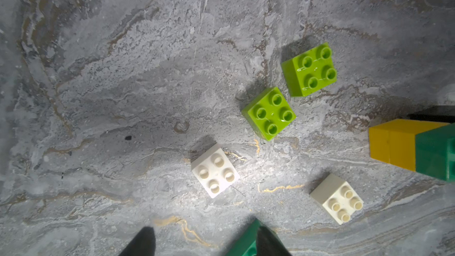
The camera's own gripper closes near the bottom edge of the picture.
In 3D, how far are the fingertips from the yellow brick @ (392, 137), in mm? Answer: 184 millimeters.
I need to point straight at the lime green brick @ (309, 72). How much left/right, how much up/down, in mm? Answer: Right 85 millimeters, up 72 millimeters.
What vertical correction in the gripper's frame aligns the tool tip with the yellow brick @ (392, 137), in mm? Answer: Up 23 millimeters.
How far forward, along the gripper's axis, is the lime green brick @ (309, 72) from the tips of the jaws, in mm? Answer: 89 millimeters.
